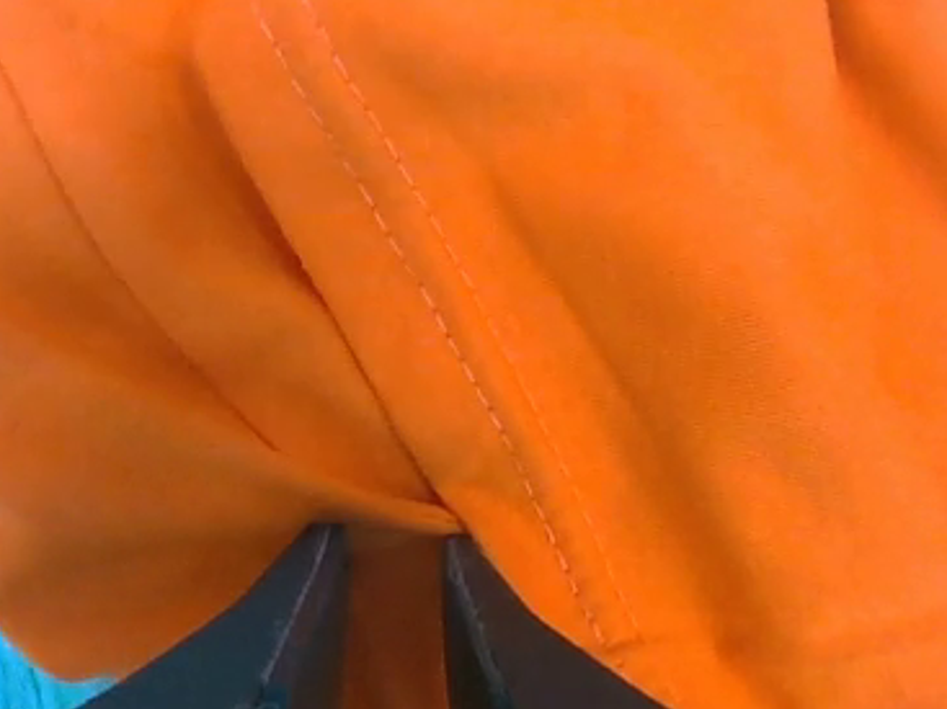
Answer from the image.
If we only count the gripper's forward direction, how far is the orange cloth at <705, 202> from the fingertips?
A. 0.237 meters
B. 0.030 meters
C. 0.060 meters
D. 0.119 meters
B
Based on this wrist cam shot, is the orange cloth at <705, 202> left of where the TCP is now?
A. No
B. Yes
A
